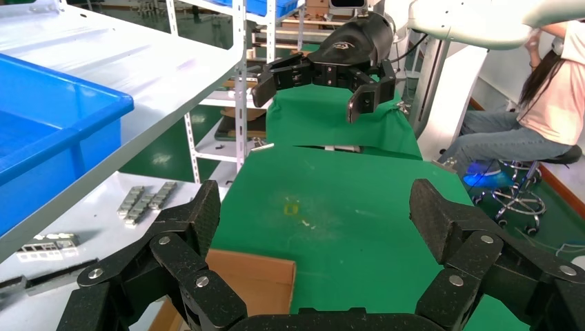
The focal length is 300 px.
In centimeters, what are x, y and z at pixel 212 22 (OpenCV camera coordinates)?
(-137.9, -249.9, 507.5)

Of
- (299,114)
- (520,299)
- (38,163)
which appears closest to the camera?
(520,299)

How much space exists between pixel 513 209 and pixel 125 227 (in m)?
2.39

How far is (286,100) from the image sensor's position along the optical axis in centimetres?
139.5

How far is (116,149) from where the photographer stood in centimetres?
35.2

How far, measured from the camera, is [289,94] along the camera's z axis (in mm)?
1423

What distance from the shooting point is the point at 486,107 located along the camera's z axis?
3507mm

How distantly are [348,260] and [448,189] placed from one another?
1.274 feet

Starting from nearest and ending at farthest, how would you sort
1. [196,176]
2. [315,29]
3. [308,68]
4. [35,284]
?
[308,68] → [35,284] → [196,176] → [315,29]

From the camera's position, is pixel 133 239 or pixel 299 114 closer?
pixel 133 239

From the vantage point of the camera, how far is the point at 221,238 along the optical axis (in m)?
0.62

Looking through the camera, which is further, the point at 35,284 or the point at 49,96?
the point at 35,284

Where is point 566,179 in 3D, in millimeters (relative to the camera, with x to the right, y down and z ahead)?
(2122, 81, 2314)

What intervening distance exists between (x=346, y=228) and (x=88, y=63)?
0.62m

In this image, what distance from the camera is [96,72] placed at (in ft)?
1.83

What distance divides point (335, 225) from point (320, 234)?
4.5cm

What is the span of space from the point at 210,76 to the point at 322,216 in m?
0.39

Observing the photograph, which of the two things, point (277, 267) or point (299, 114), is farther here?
point (299, 114)

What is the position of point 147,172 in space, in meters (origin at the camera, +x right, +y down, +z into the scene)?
(-1.048, 0.020, 2.156)

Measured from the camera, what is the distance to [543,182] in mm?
2495

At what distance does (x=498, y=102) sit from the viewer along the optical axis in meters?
3.27

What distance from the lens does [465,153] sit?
1814mm

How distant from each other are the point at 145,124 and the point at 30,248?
20.85 inches
